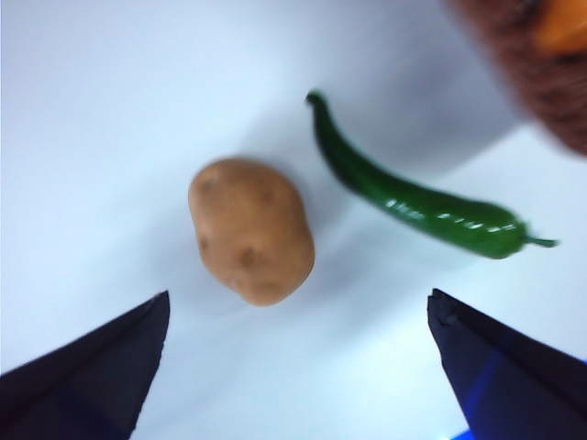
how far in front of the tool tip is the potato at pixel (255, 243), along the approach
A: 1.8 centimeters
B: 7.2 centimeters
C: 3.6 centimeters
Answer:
B: 7.2 centimeters
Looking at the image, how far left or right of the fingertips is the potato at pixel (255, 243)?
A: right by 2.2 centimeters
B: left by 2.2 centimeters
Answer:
B: left by 2.2 centimeters
